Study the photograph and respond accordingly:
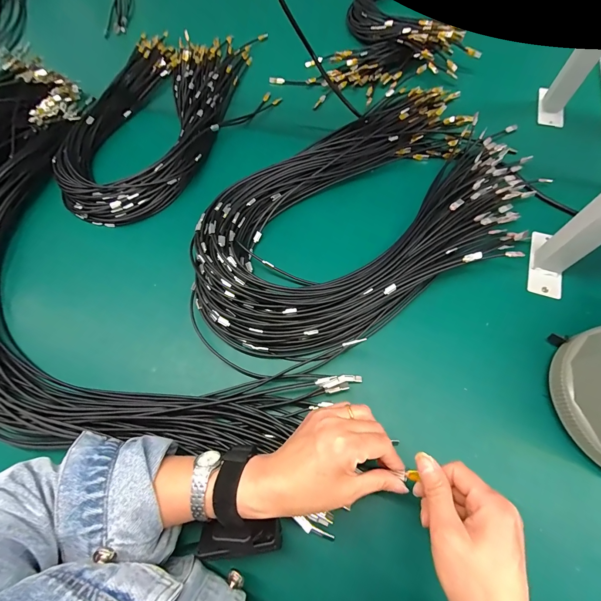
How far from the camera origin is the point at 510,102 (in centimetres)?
56.1

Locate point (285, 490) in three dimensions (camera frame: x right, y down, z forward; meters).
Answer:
(-0.012, 0.149, 0.244)

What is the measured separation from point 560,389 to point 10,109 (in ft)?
3.12

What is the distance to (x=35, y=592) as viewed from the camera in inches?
6.73

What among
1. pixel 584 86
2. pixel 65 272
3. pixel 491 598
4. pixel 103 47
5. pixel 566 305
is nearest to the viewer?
pixel 491 598

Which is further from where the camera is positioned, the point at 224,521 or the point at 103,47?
the point at 103,47

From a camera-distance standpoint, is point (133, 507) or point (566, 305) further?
point (566, 305)

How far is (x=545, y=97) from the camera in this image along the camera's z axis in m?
0.54

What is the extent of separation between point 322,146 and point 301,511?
0.48 metres

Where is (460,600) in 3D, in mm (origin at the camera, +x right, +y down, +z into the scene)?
(102, 191, 197)

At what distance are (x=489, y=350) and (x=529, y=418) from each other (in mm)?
80

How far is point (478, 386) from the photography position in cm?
35.6

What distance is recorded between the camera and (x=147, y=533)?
0.828ft

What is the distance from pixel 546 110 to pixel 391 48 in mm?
317

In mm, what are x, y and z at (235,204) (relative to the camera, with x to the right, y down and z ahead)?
(-92, -137, 444)

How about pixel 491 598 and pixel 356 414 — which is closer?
pixel 491 598

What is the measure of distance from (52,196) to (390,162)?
22.52 inches

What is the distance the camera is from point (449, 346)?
1.248ft

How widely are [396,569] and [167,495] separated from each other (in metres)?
0.22

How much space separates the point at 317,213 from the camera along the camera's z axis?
0.50 meters

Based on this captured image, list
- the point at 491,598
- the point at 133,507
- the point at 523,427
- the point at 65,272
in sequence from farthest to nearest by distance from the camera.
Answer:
the point at 65,272 > the point at 523,427 > the point at 133,507 > the point at 491,598

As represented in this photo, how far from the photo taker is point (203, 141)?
1.762ft

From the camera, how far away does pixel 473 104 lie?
1.879ft
